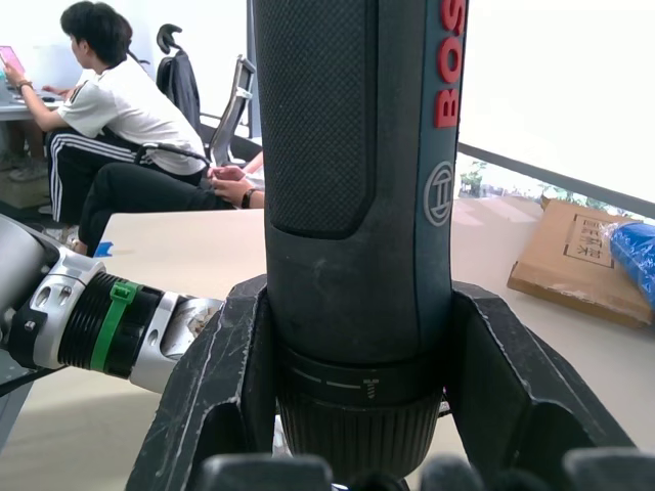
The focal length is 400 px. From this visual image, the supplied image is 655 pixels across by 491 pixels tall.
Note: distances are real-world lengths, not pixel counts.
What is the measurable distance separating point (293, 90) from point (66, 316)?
0.762 ft

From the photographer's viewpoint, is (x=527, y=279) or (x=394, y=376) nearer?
(x=394, y=376)

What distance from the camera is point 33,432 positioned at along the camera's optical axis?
27.7cm

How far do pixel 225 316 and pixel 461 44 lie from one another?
61mm

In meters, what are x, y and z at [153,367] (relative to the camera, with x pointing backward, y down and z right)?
(-0.240, 0.077, -0.104)

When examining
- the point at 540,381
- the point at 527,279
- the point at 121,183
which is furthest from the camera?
the point at 121,183

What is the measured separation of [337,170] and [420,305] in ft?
0.091

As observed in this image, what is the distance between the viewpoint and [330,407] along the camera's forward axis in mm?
77

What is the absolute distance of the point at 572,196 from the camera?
886 millimetres

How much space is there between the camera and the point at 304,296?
0.071m

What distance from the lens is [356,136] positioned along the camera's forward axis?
0.199 feet

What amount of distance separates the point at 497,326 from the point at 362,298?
24 millimetres

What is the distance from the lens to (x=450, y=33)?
2.38 inches

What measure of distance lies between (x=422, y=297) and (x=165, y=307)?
0.220 meters

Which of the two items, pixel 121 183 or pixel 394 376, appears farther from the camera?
pixel 121 183

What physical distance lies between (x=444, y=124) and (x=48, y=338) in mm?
252

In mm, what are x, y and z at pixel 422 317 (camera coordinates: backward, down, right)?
(-71, 14, 17)

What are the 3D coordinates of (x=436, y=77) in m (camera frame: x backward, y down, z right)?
(-0.061, -0.025, 0.017)

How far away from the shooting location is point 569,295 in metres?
0.474

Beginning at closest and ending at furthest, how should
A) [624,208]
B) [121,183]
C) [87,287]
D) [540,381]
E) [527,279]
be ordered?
[540,381], [87,287], [527,279], [624,208], [121,183]

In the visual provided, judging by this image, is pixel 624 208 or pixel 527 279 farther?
pixel 624 208

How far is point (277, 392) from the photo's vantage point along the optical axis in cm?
8.6

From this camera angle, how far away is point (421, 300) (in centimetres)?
7.0
